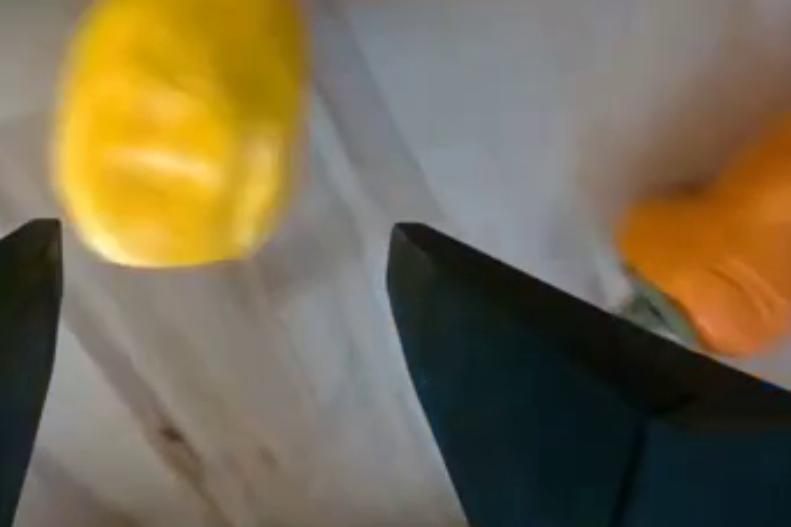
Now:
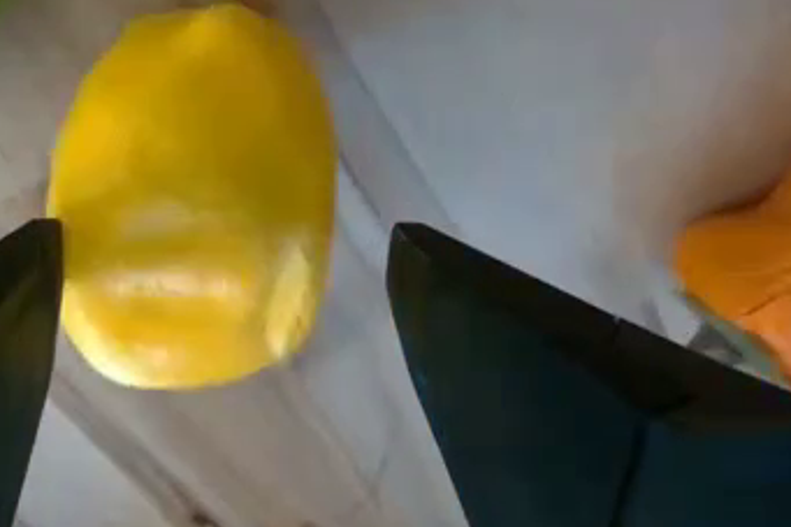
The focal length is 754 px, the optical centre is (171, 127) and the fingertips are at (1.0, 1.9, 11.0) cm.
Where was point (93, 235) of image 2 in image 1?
[98, 120]
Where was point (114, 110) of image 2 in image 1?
[127, 22]
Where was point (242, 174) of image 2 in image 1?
[228, 77]
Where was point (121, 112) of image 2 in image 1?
[133, 24]
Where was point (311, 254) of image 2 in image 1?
[278, 150]
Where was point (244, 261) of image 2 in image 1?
[222, 150]
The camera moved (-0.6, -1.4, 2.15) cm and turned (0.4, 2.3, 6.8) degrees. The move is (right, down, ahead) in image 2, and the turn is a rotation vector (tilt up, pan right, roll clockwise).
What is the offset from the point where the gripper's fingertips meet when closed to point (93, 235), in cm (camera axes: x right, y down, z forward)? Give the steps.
Match in image 1: (98, 120)
Lens distortion: small
With the camera's turn undone = (98, 120) rotated by (-0.4, -2.3, -6.8) degrees = (67, 136)
Disparity in y = 136 - 235 = -99 px
Pixels from centre = 136 - 127 = 9 px
Depth = (focal length · move down - pixels from centre · move ahead) / disparity = (754 · (-1.4) - 9 · 2.15) / (-99) = (-1055.6 - 19.35) / (-99) = -1074.95 / (-99) = 10.9 cm
Right of the camera = (x - centre x) · depth / focal length = (93 - 171) · 10.9 / 754 = -1.1 cm
Down from the camera = (y - centre y) · depth / focal length = (235 - 127) · 10.9 / 754 = 1.6 cm
Offset = (right, down, depth) - fingertips = (-1.1, 1.6, 10.9) - (1.0, 1.9, 11.0) = (-2.1, -0.3, -0.1) cm
If I closed now, would that point be between the fingertips? maybe
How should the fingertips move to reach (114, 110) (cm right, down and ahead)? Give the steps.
Match in image 1: (127, 22)
Lens distortion: small
With the camera's turn undone = (127, 22) rotated by (-0.4, -2.3, -6.8) degrees = (85, 35)
Disparity in y = 35 - 110 = -75 px
Pixels from centre = 35 - 127 = -92 px
Depth = (focal length · move down - pixels from centre · move ahead) / disparity = (754 · (-1.4) - (-92) · 2.15) / (-75) = (-1055.6 - (-197.8)) / (-75) = -857.8 / (-75) = 11.4 cm
Right of the camera = (x - centre x) · depth / focal length = (114 - 171) · 11.4 / 754 = -0.9 cm
Down from the camera = (y - centre y) · depth / focal length = (110 - 127) · 11.4 / 754 = -0.3 cm
Offset = (right, down, depth) - fingertips = (-0.9, -0.3, 11.4) - (1.0, 1.9, 11.0) = (-1.9, -2.2, 0.4) cm
If I closed now, would that point be between the fingertips? no
